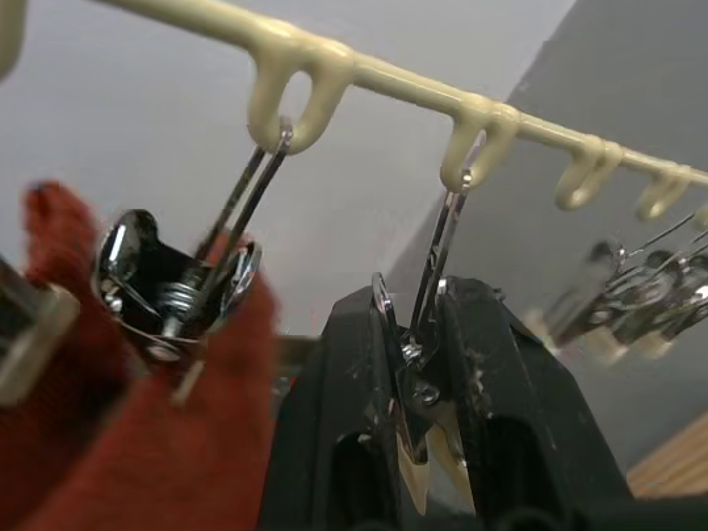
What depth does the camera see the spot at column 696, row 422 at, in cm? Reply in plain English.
The spot at column 696, row 422 has a depth from the camera of 40.5 centimeters.
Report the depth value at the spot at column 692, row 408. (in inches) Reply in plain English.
The spot at column 692, row 408 has a depth from the camera of 16.5 inches.
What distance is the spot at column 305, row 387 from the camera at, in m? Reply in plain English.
Relative to the camera, the spot at column 305, row 387 sits at a depth of 0.076 meters.
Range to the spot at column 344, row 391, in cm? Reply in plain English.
From the lens, the spot at column 344, row 391 is about 7.1 centimeters away.
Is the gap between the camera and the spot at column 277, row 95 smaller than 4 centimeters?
No
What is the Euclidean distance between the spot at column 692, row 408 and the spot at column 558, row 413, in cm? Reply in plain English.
The spot at column 558, row 413 lies at a distance from the spot at column 692, row 408 of about 45.0 centimeters.
